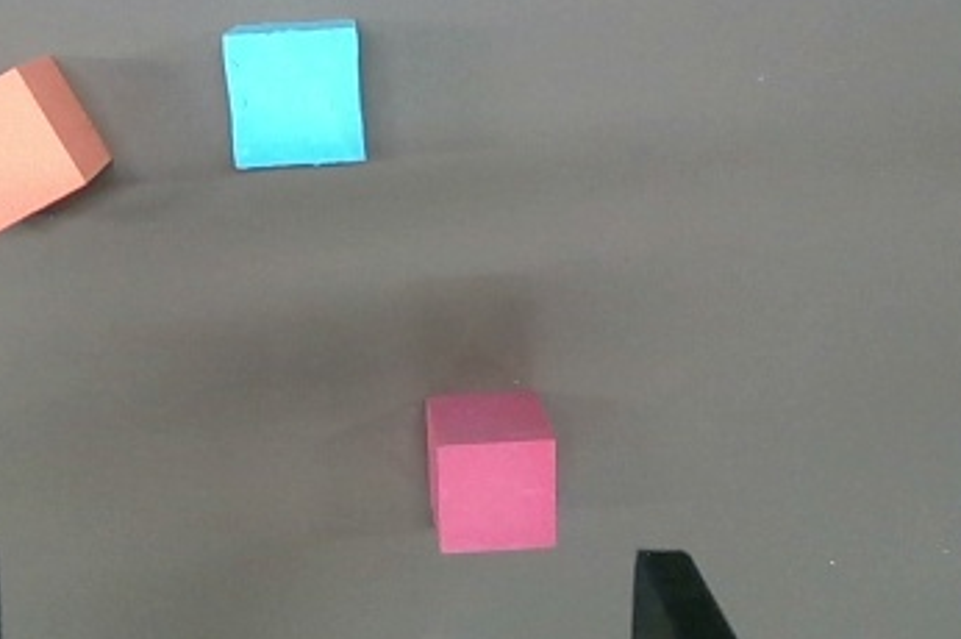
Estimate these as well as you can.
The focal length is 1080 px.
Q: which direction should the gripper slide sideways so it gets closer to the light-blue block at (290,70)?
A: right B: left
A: B
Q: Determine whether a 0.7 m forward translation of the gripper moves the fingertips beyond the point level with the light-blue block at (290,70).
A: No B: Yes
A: B
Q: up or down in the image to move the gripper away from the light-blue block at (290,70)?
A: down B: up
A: A
